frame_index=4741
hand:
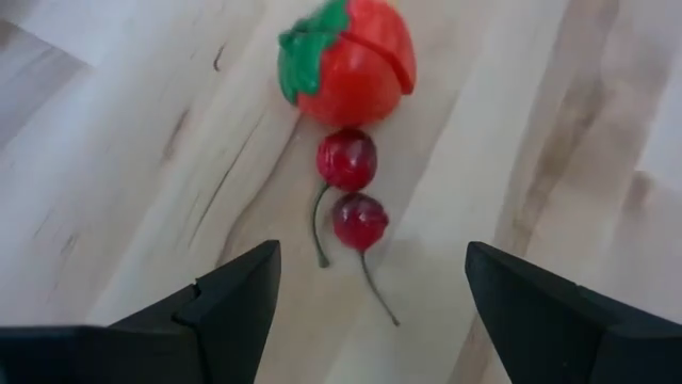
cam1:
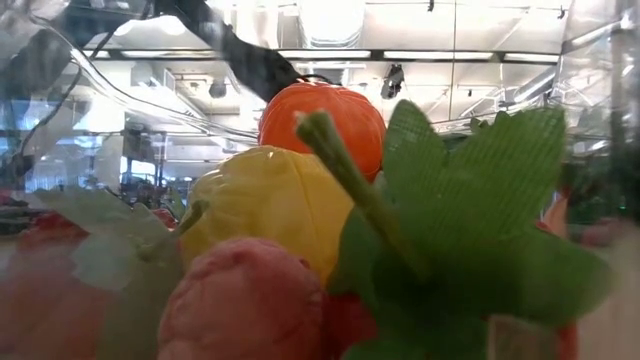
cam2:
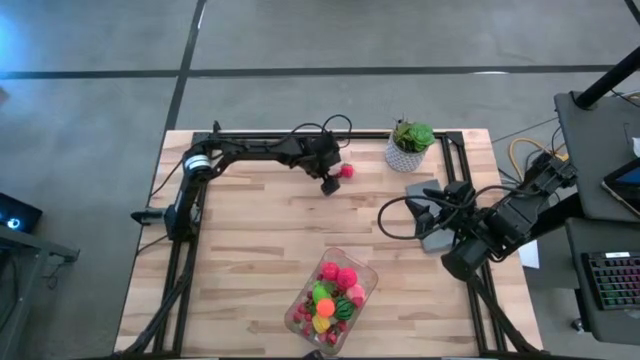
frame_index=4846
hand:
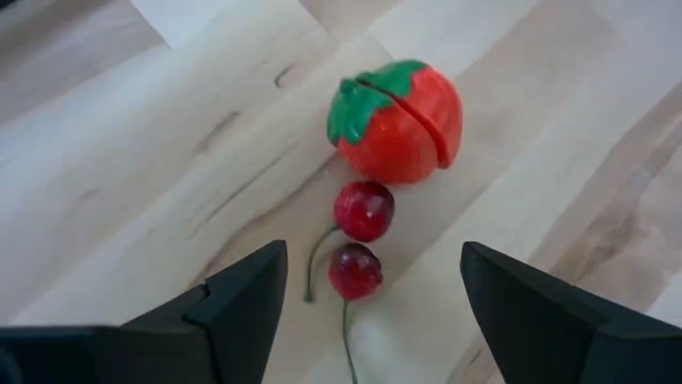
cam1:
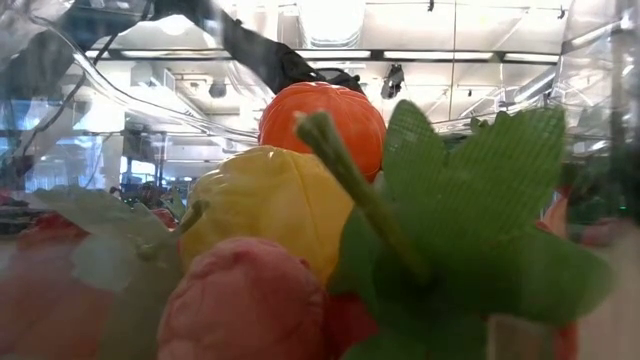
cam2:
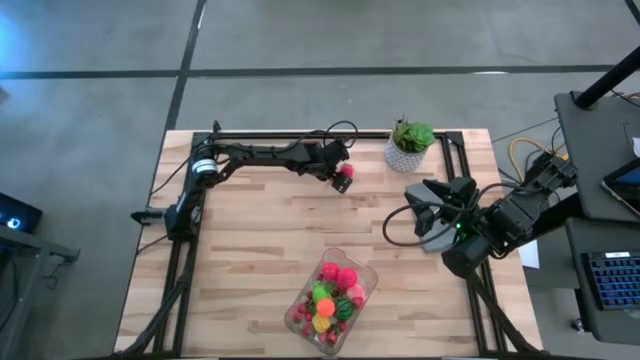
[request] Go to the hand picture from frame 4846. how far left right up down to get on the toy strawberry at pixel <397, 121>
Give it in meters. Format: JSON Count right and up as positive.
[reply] {"right_m": 0.006, "up_m": 0.040}
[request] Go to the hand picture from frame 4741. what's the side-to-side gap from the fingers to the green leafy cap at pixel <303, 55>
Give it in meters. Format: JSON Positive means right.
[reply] {"right_m": -0.023}
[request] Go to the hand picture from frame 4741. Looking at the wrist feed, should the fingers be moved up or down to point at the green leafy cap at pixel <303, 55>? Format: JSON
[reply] {"answer": "up"}
